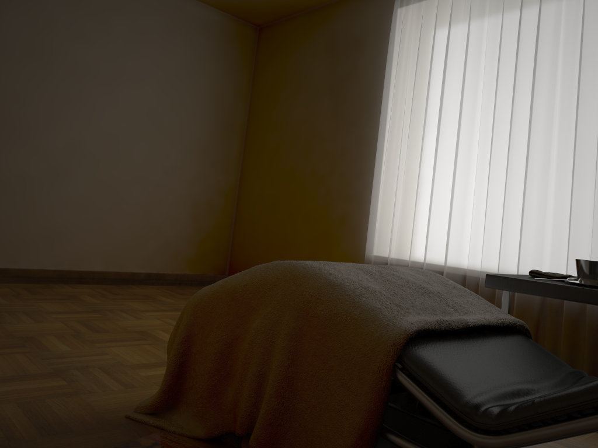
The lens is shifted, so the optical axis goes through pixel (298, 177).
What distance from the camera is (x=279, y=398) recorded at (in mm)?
1157

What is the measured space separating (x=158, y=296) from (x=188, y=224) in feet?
2.97

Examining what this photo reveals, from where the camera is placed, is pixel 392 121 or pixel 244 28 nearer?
pixel 392 121

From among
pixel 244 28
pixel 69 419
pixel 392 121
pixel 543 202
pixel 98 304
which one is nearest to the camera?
pixel 69 419

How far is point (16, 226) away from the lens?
3.58m

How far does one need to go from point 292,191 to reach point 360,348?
127 inches

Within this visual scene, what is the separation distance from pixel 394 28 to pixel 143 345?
2.58 m

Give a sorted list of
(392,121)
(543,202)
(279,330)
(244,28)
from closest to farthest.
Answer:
(279,330), (543,202), (392,121), (244,28)

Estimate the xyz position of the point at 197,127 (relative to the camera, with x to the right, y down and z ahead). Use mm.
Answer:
(-891, -441, 4533)

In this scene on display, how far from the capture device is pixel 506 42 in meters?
2.94

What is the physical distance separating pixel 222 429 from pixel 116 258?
9.74 ft

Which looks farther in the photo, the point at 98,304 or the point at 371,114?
the point at 371,114

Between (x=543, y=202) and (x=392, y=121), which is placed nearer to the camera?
(x=543, y=202)

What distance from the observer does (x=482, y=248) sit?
2875 mm

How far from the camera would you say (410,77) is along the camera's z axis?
3.40 m

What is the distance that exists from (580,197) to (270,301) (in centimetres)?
192

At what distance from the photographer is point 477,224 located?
290 cm

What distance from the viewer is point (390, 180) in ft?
11.2

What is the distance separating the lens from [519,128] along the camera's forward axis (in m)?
2.81

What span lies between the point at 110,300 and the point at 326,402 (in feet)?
8.51

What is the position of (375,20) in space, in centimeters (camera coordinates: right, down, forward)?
(57, -117, 385)

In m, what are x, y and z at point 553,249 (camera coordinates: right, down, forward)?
(1.27, 0.36, 2.58)

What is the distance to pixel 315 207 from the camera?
401cm
